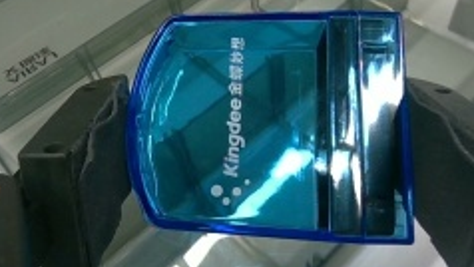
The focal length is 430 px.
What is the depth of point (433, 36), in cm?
21.2
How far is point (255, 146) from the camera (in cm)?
9.8
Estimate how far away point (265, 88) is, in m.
0.101
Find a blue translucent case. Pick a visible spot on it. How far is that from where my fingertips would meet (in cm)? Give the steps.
Where the fingertips would meet: at (270, 150), depth ≈ 11.2 cm
Blue translucent case: at (269, 124), depth ≈ 9.8 cm
Forward = object depth - fingertip depth = 9.8 - 11.2 = -1.4 cm
Right of the fingertips ≈ -0.1 cm
Down from the fingertips ≈ -0.7 cm
Straight-line distance = sqrt(forward^2 + right^2 + down^2) = sqrt((-1.4)^2 + (-0.1)^2 + (-0.7)^2) = 1.6 cm
